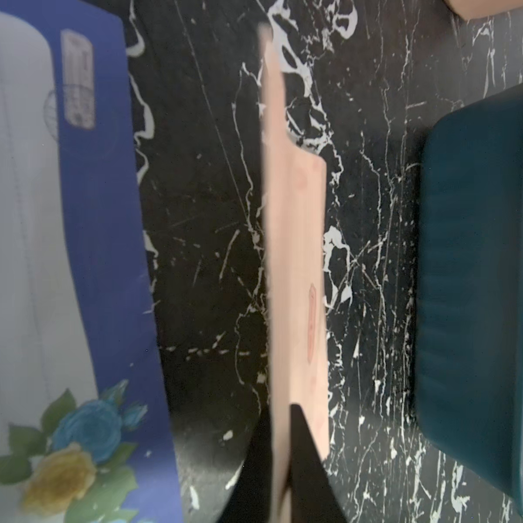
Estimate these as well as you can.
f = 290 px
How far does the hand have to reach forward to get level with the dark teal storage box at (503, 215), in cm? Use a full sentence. To be level with the dark teal storage box at (503, 215), the gripper must still advance 8.1 centimeters.
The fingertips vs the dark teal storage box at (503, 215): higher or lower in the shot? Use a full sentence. In the shot, the fingertips appear lower than the dark teal storage box at (503, 215).
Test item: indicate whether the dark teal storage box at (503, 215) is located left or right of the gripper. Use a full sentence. Relative to the gripper, the dark teal storage box at (503, 215) is on the right.
